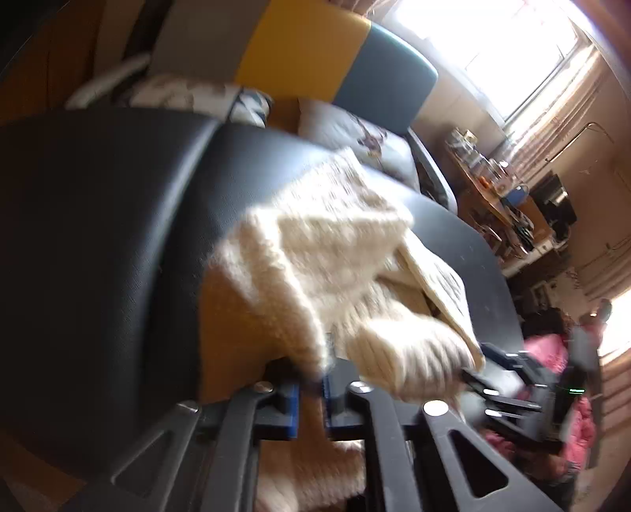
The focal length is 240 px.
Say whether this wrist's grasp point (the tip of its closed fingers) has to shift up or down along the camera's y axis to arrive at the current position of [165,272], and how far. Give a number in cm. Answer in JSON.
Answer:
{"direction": "up", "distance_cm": 3.4}

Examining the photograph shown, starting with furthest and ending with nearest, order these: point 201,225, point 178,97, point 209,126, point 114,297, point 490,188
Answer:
point 490,188
point 178,97
point 209,126
point 201,225
point 114,297

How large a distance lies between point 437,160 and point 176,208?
1618 millimetres

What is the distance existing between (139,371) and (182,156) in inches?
11.44

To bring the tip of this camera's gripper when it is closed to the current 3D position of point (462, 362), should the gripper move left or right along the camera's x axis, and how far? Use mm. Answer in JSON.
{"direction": "right", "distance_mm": 147}

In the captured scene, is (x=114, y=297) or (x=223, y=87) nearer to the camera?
(x=114, y=297)

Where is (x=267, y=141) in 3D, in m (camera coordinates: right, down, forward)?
(-0.077, -0.231, 0.384)

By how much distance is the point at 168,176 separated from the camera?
0.871 feet

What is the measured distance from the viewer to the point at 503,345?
432 mm

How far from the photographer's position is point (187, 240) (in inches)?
9.46

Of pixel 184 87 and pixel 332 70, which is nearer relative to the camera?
pixel 184 87

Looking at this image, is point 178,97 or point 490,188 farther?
point 490,188

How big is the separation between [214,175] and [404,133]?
98.3cm

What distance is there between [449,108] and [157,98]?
4.840ft

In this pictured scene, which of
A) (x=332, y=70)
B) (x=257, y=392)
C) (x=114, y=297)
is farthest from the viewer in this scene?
(x=332, y=70)

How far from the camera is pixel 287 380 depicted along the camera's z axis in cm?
8.4

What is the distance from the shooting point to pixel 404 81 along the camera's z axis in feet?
2.38

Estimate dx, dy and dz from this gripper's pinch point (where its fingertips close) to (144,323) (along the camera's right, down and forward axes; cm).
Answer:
(-15.3, 1.3, 5.2)

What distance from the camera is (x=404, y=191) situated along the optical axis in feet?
1.71

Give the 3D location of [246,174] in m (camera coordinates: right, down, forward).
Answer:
(-0.092, -0.140, 0.322)

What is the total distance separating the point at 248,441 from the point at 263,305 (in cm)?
5.9

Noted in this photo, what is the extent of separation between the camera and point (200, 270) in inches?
9.08

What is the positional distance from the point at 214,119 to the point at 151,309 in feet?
1.19

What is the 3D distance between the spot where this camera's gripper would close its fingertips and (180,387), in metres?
0.13

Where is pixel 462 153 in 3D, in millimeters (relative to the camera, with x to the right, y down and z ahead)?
(901, -697, 1104)

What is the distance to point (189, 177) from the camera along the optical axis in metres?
0.28

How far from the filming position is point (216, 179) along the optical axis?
11.69 inches
